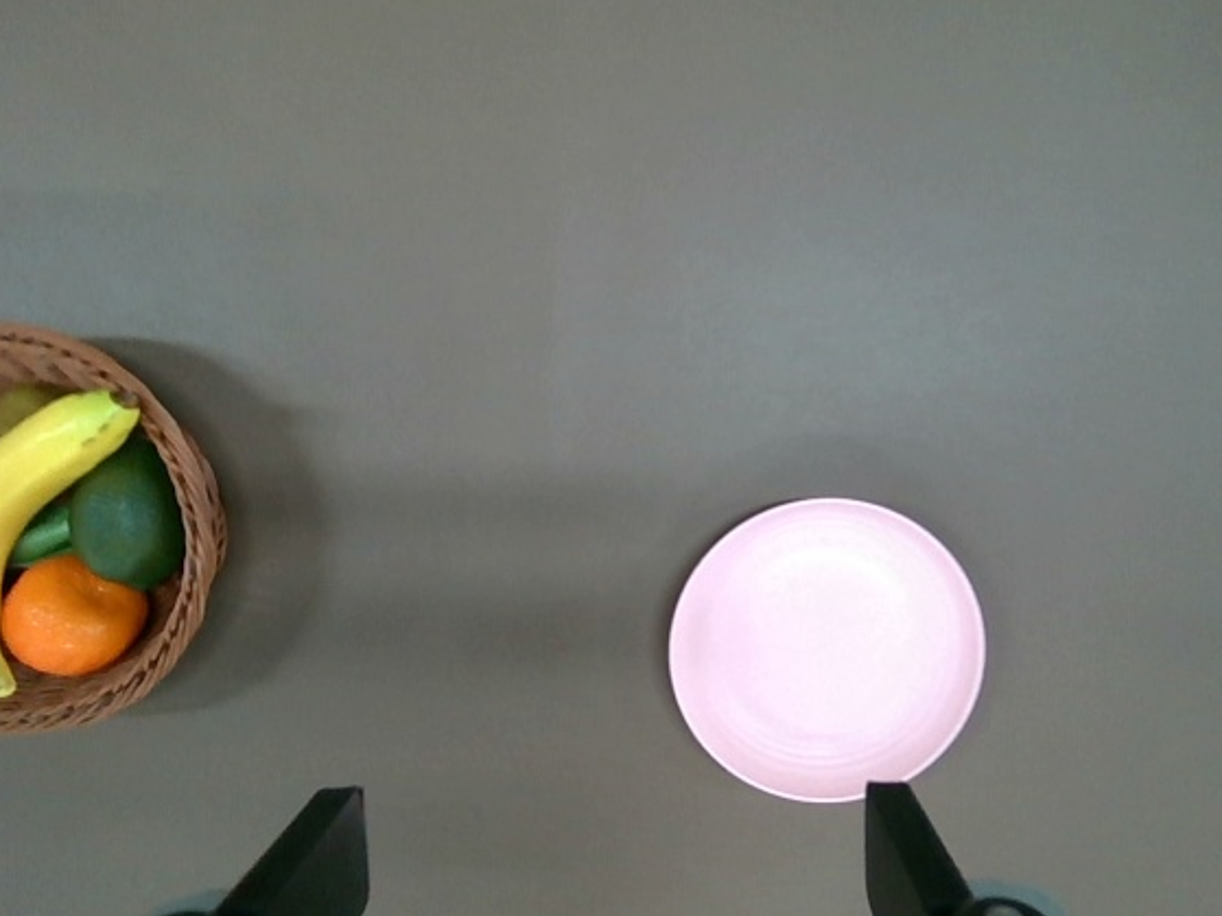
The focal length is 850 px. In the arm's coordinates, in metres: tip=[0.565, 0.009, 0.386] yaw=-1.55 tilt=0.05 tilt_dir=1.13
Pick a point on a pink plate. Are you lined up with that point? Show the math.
Pink plate: at (825, 650)
Going straight down, the gripper lands at: (676, 527)
Gap right in the picture ≈ 0.096 m
Gap up in the picture ≈ -0.080 m
Picture right, in the arm's axes = (cos(yaw), sin(yaw)) = (cos(-1.55), sin(-1.55)) = (0.021, -1.000)
Picture up, in the arm's axes = (-sin(yaw), cos(yaw)) = (1.000, 0.021)
Move = gap right × picture right + gap up × picture up = 0.096 × (0.021, -1.000) + (-0.080) × (1.000, 0.021) = (-0.078, -0.098) m
Goal = tip + move = (0.565, 0.009) + (-0.078, -0.098) = (0.487, -0.089) m
Length of the move = √((-0.078)² + (-0.098)²) = 0.125 m
Lined up (within 0.02 m)? 0.125 ≥ 0.02, so no
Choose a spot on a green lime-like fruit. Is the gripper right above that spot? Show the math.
Green lime-like fruit: at (125, 510)
Going straight down, the gripper lands at: (676, 527)
Gap right in the picture ≈ -0.314 m
Gap up in the picture ≈ 0.022 m
Picture right, in the arm's axes = (cos(yaw), sin(yaw)) = (cos(-1.55), sin(-1.55)) = (0.021, -1.000)
Picture up, in the arm's axes = (-sin(yaw), cos(yaw)) = (1.000, 0.021)
Move = gap right × picture right + gap up × picture up = -0.314 × (0.021, -1.000) + 0.022 × (1.000, 0.021) = (0.015, 0.314) m
Goal = tip + move = (0.565, 0.009) + (0.015, 0.314) = (0.580, 0.323) m
Length of the move = √(0.015² + 0.314²) = 0.314 m
Lined up (within 0.02 m)? 0.314 ≥ 0.02, so no
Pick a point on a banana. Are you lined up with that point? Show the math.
Banana: at (77, 431)
Going straight down, the gripper lands at: (676, 527)
Gap right in the picture ≈ -0.322 m
Gap up in the picture ≈ 0.067 m
Picture right, in the arm's axes = (cos(yaw), sin(yaw)) = (cos(-1.55), sin(-1.55)) = (0.021, -1.000)
Picture up, in the arm's axes = (-sin(yaw), cos(yaw)) = (1.000, 0.021)
Move = gap right × picture right + gap up × picture up = -0.322 × (0.021, -1.000) + 0.067 × (1.000, 0.021) = (0.060, 0.323) m
Goal = tip + move = (0.565, 0.009) + (0.060, 0.323) = (0.625, 0.332) m
Length of the move = √(0.060² + 0.323²) = 0.329 m
Lined up (within 0.02 m)? 0.329 ≥ 0.02, so no
